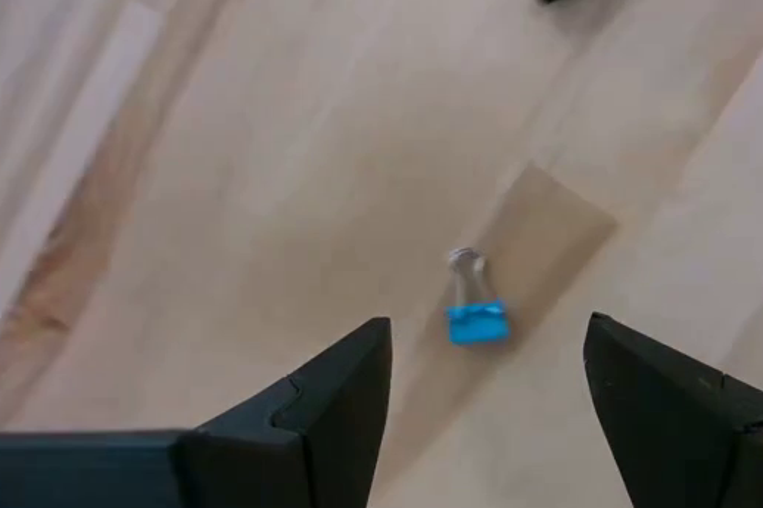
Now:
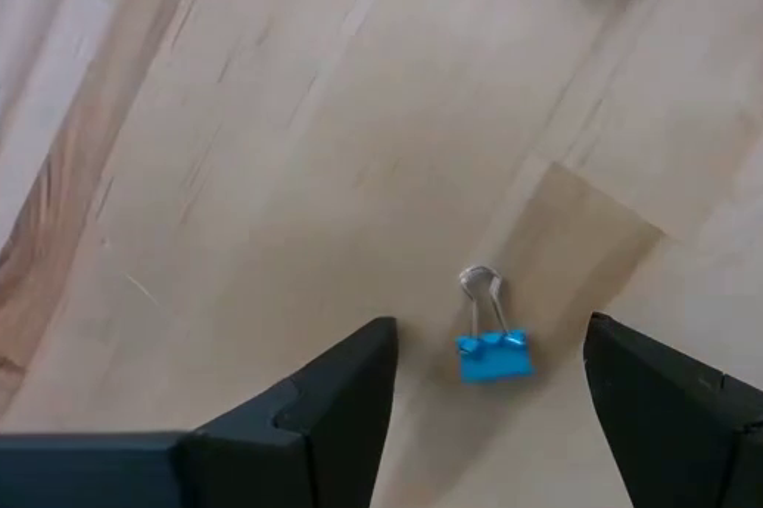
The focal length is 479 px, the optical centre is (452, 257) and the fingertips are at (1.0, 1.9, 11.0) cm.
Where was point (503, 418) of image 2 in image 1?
[485, 374]
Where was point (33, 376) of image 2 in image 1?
[76, 336]
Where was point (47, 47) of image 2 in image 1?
[107, 46]
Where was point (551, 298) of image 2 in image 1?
[525, 274]
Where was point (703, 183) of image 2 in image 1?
[650, 183]
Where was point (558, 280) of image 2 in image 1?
[532, 260]
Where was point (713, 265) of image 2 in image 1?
[658, 250]
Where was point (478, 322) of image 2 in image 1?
[463, 294]
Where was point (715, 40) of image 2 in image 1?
[662, 68]
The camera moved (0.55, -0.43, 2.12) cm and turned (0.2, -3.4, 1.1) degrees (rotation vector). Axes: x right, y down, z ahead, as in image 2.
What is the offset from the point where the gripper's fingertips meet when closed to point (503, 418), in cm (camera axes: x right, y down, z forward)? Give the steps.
Same point in image 1: (485, 374)
Lens distortion: small
Corrected for the turn = (485, 374) rotated by (-0.2, 3.4, -1.1) degrees = (516, 376)
Parallax in y = 376 - 418 = -42 px
Pixels from centre = 376 - 257 = 119 px
Depth = (focal length * move down - pixels from centre * move ahead) / parallax = (479 * (-0.43) - 119 * 2.12) / (-42) = (-205.97 - 252.28) / (-42) = -458.25 / (-42) = 10.9 cm
Right of the camera = (x - centre x) * depth / focal length = (503 - 452) * 10.9 / 479 = 1.2 cm
Down from the camera = (y - centre y) * depth / focal length = (418 - 257) * 10.9 / 479 = 3.7 cm
Offset = (right, down, depth) - fingertips = (1.2, 3.7, 10.9) - (1.0, 1.9, 11.0) = (0.2, 1.8, -0.1) cm
Would the fingertips close on that exact spot? maybe
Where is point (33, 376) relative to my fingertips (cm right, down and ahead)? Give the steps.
Same point in image 1: (76, 336)
Lens distortion: small
Corrected for the turn = (76, 336) rotated by (-0.2, 3.4, -1.1) degrees = (121, 341)
Parallax in x = 121 - 33 = 88 px
Pixels from centre = 121 - 452 = -331 px
Depth = (focal length * move right - pixels from centre * move ahead) / parallax = (479 * 0.55 - (-331) * 2.12) / 88 = (263.45 - (-701.72)) / 88 = 965.17 / 88 = 11.0 cm
Right of the camera ≈ -9.8 cm
Down from the camera ≈ 2.8 cm
Offset = (right, down, depth) - fingertips = (-9.8, 2.8, 11.0) - (1.0, 1.9, 11.0) = (-10.8, 0.9, 0.0) cm
Would the fingertips close on that exact spot? no
